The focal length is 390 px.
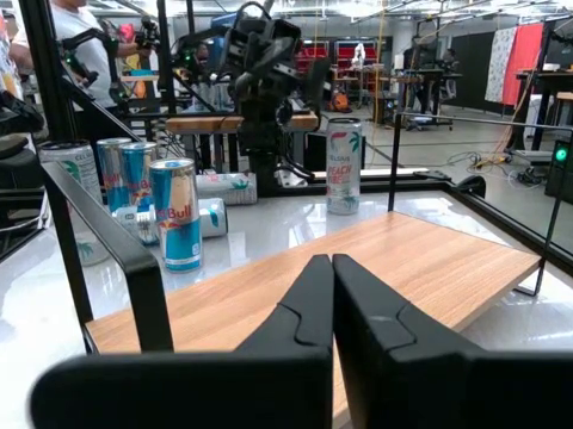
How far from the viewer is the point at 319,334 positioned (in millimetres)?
66

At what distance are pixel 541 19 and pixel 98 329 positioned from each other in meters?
4.69

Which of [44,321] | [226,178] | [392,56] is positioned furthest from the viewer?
[392,56]

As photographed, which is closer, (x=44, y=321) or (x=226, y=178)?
(x=44, y=321)

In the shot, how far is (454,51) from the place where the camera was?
401.8cm

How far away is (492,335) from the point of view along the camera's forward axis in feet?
1.14

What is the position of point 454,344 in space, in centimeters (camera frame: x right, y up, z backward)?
(2.7, -2.1, -6.2)

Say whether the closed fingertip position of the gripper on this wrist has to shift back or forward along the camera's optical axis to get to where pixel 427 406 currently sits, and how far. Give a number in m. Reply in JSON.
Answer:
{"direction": "back", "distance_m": 0.056}

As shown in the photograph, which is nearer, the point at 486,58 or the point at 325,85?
the point at 325,85

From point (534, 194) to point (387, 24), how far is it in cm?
227.7

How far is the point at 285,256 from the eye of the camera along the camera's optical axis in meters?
0.42

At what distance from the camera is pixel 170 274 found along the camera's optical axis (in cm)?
47.0

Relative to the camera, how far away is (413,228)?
465mm

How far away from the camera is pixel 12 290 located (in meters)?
0.43

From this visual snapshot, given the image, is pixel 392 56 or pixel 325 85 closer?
pixel 325 85

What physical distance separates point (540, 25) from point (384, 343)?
442.2 cm

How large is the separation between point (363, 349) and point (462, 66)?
4584mm

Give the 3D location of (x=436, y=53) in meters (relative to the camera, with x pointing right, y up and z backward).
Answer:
(1.517, 1.636, -3.929)

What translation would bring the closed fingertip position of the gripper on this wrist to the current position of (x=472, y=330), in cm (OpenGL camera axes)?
(15.9, -8.8, -24.8)

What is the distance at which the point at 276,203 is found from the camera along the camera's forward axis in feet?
2.34

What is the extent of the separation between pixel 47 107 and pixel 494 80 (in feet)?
13.59

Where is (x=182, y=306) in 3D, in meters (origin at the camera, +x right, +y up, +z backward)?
(-0.092, -0.082, -0.347)

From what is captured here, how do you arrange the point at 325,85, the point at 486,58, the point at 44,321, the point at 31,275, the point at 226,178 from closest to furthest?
1. the point at 44,321
2. the point at 31,275
3. the point at 325,85
4. the point at 226,178
5. the point at 486,58

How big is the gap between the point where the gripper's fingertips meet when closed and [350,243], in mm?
321

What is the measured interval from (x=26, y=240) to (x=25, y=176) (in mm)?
2731

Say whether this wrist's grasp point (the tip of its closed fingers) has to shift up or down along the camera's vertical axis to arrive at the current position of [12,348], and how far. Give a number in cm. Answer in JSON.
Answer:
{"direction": "down", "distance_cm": 9.8}

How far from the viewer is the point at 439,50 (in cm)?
405.2
